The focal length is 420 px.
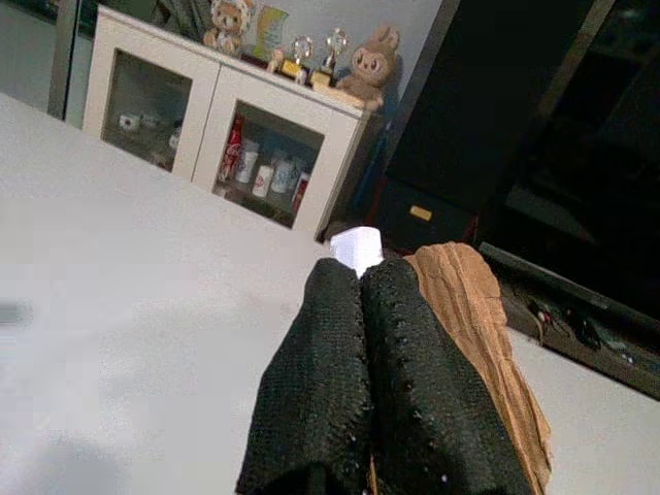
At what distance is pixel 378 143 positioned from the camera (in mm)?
1197

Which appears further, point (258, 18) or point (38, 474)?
point (258, 18)

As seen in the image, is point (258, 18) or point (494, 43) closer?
point (494, 43)

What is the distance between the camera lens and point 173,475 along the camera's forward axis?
0.221 m

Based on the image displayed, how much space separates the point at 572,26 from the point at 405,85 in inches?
18.88

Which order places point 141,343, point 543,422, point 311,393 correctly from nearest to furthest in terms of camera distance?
1. point 311,393
2. point 543,422
3. point 141,343

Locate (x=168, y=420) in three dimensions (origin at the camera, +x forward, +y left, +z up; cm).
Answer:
(25.1, 9.8, -10.7)

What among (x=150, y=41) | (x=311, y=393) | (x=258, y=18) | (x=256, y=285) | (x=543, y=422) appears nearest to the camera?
(x=311, y=393)

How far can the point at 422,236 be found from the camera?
3.247 ft

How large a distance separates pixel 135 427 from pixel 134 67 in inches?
43.14

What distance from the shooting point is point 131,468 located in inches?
8.55

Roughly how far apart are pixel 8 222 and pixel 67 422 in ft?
0.790

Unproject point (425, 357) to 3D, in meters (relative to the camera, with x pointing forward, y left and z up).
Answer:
(0.064, -0.015, -0.017)

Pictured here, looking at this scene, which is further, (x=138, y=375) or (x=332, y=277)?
(x=138, y=375)

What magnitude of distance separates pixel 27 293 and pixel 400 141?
792mm

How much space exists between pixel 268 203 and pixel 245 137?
0.599ft

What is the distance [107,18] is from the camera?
3.316ft

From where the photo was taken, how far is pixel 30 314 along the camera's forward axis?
28.8 centimetres

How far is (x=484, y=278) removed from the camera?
153mm

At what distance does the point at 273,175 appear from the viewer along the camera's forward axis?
1095 mm

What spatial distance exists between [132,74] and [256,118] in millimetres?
383

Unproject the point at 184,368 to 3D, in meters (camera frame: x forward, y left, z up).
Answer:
(0.292, 0.103, -0.088)

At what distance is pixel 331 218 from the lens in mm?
1065
